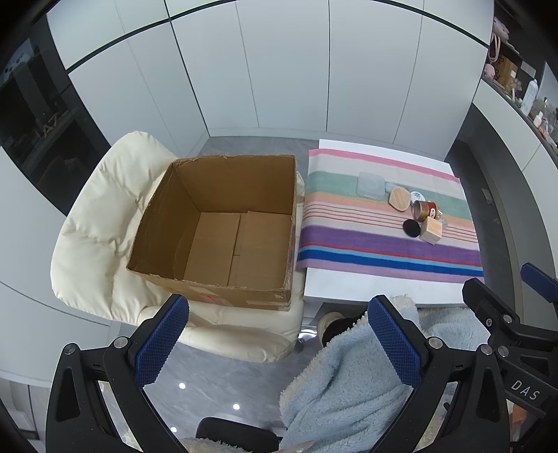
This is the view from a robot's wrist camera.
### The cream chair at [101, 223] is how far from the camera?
39.4 centimeters

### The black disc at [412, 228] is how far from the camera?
50.4 centimeters

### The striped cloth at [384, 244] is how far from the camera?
49.6 centimeters

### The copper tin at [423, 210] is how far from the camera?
47.8 centimeters

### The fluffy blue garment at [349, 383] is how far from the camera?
28.5 centimeters

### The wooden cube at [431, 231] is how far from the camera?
45.3 centimeters

